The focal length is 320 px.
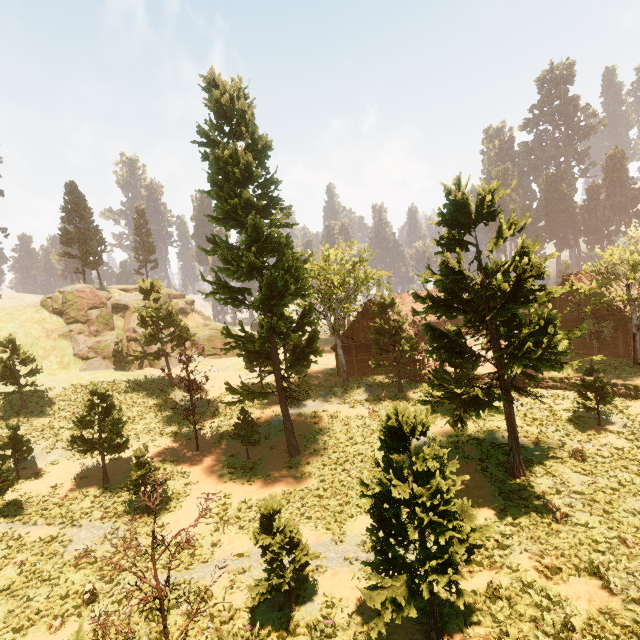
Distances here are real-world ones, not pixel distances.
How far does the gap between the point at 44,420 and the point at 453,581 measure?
3166 cm

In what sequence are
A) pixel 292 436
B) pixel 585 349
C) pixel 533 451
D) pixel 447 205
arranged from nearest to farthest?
pixel 447 205
pixel 533 451
pixel 292 436
pixel 585 349

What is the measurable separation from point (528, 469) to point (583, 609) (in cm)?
774

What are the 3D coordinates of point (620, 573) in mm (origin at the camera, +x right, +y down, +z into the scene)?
(8657, 7303, 9219)

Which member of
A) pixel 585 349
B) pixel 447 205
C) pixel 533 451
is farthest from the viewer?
pixel 585 349

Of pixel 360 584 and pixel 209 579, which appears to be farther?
pixel 209 579

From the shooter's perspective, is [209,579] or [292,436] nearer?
[209,579]

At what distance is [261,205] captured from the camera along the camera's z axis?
67.7 ft

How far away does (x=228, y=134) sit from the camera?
788 inches

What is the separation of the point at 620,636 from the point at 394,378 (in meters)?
25.2

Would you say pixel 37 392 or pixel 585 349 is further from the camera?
pixel 585 349

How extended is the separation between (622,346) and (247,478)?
34.2 m

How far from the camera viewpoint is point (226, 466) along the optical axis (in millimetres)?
21516

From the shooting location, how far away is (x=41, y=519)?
16.0 m

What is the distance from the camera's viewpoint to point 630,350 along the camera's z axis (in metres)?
29.2

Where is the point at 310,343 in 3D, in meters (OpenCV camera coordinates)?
(-0.66, 1.63, 22.22)

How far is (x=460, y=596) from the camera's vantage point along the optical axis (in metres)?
6.52

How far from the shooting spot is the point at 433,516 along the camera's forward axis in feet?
23.3

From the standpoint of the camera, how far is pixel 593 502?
1255cm

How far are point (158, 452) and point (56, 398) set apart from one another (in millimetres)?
13352

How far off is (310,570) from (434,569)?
6.46m

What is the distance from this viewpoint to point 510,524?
1252 centimetres

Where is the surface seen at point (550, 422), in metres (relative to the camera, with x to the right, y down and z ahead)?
(14.26, 6.34, 19.80)
